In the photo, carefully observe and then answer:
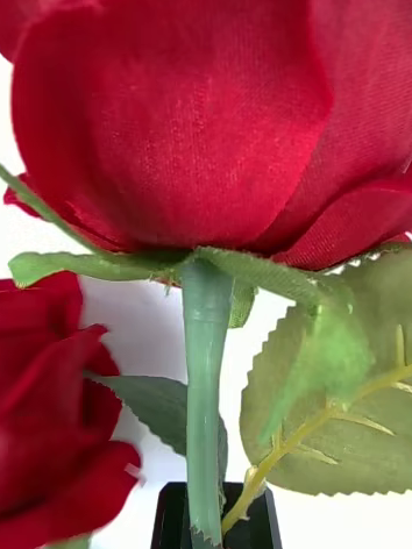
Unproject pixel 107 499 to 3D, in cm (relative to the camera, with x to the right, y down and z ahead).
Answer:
(-2.6, 5.9, 11.9)

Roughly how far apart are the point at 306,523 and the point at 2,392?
0.10m

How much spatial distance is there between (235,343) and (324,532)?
2.54 inches

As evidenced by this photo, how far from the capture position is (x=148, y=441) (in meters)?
0.15

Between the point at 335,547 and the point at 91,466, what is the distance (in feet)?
0.26

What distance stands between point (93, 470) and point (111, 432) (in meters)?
0.02

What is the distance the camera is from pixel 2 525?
11.2 cm

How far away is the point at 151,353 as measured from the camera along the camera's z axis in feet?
0.49

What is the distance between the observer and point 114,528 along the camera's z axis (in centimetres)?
15.7

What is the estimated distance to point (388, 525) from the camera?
0.449 feet

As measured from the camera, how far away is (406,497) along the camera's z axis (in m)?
0.14

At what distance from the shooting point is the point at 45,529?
112 mm

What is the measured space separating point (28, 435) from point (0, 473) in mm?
11

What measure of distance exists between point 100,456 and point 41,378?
0.04 metres

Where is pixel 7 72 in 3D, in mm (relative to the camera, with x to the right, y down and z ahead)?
(-66, -67, 150)

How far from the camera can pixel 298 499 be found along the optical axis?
0.466ft

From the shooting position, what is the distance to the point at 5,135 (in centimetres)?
15.3

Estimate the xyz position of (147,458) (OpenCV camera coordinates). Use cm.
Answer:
(-1.9, 6.1, 15.2)
